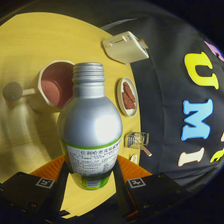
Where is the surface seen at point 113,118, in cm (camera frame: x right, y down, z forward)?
(0.2, 0.6, 8.6)

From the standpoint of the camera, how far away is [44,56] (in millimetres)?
199

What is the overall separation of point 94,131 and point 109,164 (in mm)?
56

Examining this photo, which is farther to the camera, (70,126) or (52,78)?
(52,78)

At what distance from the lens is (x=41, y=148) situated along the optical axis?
0.601ft

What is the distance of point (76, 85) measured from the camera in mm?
79

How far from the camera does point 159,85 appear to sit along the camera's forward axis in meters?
0.672

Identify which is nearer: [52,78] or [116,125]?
[116,125]

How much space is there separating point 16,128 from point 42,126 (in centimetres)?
6.7

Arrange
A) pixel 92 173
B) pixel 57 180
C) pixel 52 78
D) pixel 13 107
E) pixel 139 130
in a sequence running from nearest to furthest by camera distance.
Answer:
pixel 57 180, pixel 92 173, pixel 13 107, pixel 52 78, pixel 139 130

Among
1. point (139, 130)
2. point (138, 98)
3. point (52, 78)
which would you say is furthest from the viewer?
point (138, 98)

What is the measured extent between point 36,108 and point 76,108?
14.9cm

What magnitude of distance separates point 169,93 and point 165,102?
0.258 feet

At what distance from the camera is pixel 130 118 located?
21.00 inches

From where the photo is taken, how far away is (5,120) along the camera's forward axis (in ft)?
0.404

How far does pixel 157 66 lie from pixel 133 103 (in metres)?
0.432

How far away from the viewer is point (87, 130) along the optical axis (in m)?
0.073

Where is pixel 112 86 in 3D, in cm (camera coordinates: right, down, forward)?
(0.4, -12.6, 43.1)

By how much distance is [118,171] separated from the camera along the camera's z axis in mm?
101

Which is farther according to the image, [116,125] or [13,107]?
[13,107]

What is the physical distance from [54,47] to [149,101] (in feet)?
2.281

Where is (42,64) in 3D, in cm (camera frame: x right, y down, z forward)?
(-17.6, -15.4, 19.8)

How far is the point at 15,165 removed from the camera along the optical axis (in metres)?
0.118
